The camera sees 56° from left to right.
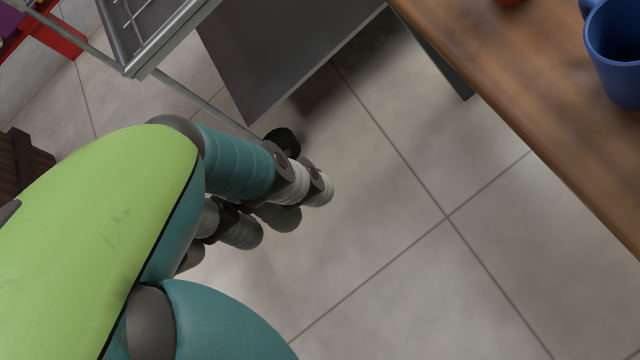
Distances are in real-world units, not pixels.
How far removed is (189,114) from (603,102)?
1861 mm

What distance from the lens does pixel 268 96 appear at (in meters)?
1.704

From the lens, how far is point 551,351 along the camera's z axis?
49.97 inches

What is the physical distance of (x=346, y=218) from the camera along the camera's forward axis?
168.9 centimetres

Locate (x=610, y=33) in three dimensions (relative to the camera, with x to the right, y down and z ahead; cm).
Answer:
(27.0, -13.6, 55.4)

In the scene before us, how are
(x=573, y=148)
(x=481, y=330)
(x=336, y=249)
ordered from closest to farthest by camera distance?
(x=573, y=148), (x=481, y=330), (x=336, y=249)

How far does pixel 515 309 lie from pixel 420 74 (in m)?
0.731

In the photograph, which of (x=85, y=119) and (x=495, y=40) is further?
(x=85, y=119)

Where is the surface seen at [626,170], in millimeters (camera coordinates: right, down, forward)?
(281, -9, 546)

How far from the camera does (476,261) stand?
1.433 m

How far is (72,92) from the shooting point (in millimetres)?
2825

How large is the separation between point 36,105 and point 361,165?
2.006 m

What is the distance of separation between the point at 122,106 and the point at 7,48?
0.707 meters

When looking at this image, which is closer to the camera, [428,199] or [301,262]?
[428,199]

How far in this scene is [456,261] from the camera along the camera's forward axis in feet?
4.794

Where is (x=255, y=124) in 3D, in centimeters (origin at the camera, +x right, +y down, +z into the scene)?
(-18.4, -15.9, 170.4)

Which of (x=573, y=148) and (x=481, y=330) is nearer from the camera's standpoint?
(x=573, y=148)

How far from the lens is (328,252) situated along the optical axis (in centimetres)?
167.9

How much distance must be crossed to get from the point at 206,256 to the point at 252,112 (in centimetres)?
52.4

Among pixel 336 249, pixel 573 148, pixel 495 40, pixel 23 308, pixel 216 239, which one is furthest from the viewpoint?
pixel 336 249

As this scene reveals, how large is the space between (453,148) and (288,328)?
669 mm

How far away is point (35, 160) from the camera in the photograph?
251.9cm

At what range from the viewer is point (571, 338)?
125.8 cm
